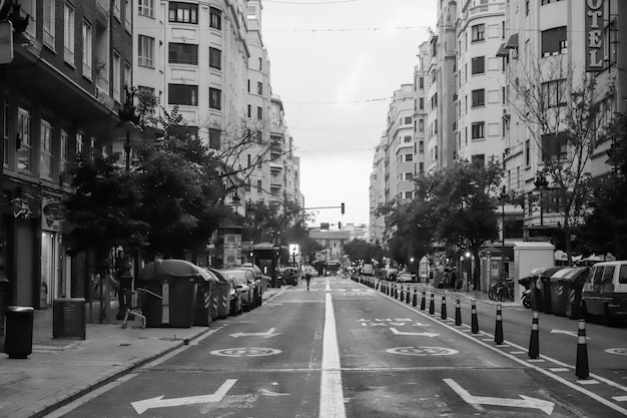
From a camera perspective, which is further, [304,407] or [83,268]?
[83,268]

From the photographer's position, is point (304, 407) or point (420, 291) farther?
point (420, 291)

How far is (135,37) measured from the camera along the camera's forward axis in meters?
58.0

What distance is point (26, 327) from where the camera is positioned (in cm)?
1612

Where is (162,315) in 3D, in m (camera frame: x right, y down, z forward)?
(-4.11, 2.89, 24.62)

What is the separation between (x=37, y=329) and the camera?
22859 millimetres

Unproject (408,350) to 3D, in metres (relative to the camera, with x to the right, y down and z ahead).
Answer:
(1.96, 2.92, 18.70)

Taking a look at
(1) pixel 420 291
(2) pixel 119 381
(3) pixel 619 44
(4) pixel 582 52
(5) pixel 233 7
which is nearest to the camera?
(2) pixel 119 381

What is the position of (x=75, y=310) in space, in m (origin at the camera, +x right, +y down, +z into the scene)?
(-5.32, 2.26, 20.23)

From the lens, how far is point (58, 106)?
99.1ft

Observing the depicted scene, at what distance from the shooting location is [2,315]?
1747cm

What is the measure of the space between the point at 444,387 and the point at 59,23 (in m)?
20.9

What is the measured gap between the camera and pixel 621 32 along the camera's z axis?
41250 millimetres

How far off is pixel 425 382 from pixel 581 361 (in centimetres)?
250

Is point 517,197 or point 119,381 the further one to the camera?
point 517,197

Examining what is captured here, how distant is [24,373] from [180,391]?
2.94 metres

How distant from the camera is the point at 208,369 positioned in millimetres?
15617

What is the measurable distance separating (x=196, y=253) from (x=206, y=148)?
4.57m

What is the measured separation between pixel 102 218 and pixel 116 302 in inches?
564

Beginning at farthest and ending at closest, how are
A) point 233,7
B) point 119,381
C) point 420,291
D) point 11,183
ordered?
point 233,7
point 420,291
point 11,183
point 119,381

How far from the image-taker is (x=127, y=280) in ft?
89.1

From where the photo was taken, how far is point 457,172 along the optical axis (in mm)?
63125

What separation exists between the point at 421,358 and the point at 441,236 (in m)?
47.8
